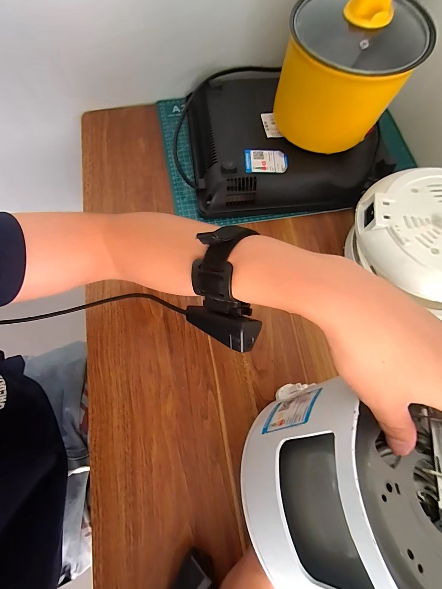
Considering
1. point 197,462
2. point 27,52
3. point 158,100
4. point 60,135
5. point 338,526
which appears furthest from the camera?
point 60,135

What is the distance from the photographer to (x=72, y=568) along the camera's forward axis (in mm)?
369

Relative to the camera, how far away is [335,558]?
0.190 m

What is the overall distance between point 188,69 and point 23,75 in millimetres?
292

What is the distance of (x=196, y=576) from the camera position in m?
0.263

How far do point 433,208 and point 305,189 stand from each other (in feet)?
0.550

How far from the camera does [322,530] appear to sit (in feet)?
0.667

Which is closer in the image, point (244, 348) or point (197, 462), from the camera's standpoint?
point (244, 348)

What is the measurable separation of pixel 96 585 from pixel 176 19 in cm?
72.3

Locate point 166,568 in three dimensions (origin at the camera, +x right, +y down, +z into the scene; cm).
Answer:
(-6.4, 31.7, 29.1)

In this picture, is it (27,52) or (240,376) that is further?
(27,52)

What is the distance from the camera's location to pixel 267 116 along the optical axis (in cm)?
48.7

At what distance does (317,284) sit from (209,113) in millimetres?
423

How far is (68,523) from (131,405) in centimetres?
21.2

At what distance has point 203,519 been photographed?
0.312 m

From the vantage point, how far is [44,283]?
0.228m

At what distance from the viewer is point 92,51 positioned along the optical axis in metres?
0.422

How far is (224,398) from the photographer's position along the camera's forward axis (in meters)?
0.364

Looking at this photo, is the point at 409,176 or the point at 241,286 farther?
the point at 409,176

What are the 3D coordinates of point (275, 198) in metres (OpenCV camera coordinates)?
(0.082, -0.152, 0.460)

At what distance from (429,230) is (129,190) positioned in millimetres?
438

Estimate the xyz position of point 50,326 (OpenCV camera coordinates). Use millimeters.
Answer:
(-337, 65, 494)

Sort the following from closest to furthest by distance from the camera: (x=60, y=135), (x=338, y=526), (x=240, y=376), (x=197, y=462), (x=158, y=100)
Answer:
1. (x=338, y=526)
2. (x=197, y=462)
3. (x=240, y=376)
4. (x=158, y=100)
5. (x=60, y=135)
